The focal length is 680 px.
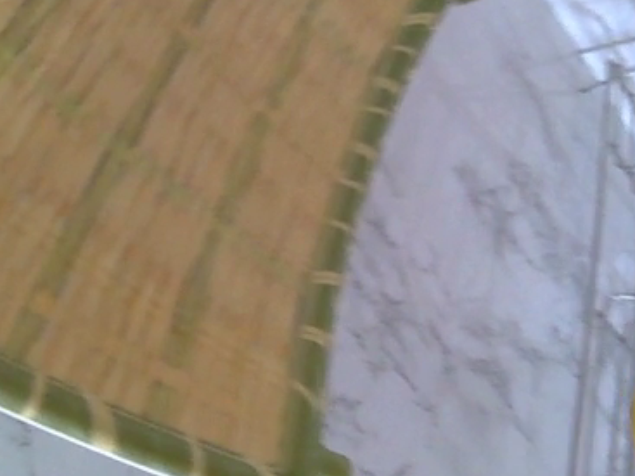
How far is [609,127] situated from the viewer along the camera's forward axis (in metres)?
0.481

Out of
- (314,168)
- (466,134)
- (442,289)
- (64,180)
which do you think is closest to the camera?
(64,180)

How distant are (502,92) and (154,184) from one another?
0.817ft

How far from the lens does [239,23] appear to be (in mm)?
209

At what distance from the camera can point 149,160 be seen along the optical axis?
17.9 cm

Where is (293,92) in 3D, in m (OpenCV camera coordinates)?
(-0.008, -0.049, 0.223)

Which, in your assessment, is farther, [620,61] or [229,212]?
[620,61]

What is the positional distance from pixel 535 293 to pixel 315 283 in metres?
0.199

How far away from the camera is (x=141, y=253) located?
0.172m

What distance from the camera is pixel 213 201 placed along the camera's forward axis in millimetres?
193

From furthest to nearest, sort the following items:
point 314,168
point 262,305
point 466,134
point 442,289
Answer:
point 466,134
point 442,289
point 314,168
point 262,305

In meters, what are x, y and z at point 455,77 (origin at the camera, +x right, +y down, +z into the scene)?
(0.069, -0.081, 0.337)

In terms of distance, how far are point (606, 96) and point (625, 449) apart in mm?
234

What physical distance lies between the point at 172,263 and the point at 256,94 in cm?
6.5

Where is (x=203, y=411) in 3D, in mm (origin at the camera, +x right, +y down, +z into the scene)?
(-28, 42, 170)

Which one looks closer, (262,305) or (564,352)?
(262,305)

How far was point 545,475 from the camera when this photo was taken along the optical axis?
1.181 ft

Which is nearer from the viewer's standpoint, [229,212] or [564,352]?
[229,212]

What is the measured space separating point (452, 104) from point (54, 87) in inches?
8.55

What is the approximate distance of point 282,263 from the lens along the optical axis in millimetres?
207

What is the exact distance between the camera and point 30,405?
0.442ft

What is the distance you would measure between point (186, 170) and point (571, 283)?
0.290 meters

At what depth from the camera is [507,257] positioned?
0.355m
